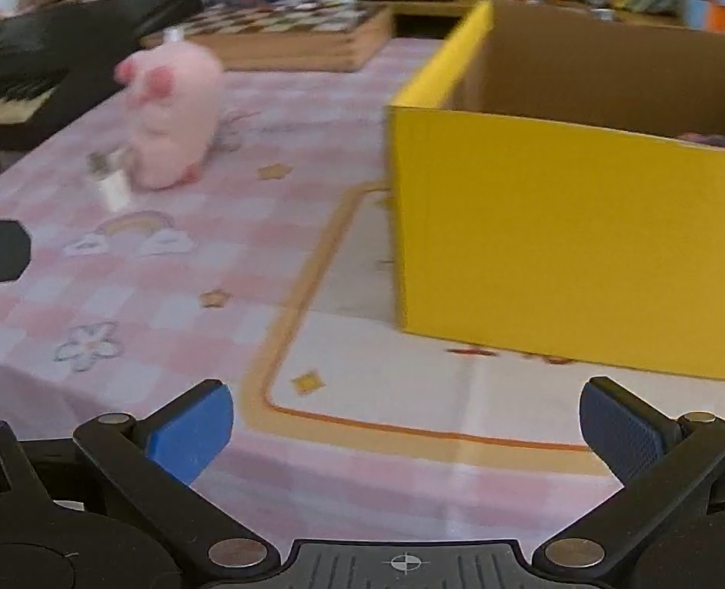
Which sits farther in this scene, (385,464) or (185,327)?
(185,327)

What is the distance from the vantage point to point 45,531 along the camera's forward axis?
2.20 inches

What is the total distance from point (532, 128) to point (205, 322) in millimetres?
195

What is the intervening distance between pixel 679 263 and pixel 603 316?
1.65 inches

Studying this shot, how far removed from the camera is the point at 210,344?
0.287m

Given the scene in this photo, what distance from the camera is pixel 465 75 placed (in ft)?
1.020

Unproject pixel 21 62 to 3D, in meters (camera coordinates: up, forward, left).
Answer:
(0.328, 0.694, 0.514)

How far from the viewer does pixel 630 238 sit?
0.662 feet

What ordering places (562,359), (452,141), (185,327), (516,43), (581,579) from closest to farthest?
(581,579) < (452,141) < (562,359) < (185,327) < (516,43)

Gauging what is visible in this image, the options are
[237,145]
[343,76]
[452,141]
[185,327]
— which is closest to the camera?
[452,141]

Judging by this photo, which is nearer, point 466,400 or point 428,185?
point 428,185

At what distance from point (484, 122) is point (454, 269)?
7.1cm

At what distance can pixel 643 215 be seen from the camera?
0.194 metres

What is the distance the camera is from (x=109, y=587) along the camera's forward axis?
1.90 inches

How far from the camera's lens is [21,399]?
0.291m

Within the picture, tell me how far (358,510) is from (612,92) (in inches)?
12.41

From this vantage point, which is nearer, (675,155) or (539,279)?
(675,155)

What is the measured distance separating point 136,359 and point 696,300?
0.875 feet

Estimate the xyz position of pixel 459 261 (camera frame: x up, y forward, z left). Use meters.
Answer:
(0.014, 0.241, -0.041)

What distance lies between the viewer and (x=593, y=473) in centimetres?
21.1

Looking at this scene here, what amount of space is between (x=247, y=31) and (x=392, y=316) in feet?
1.503

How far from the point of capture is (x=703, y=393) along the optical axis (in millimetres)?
229

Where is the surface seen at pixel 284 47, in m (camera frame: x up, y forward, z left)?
(0.267, 0.582, 0.089)
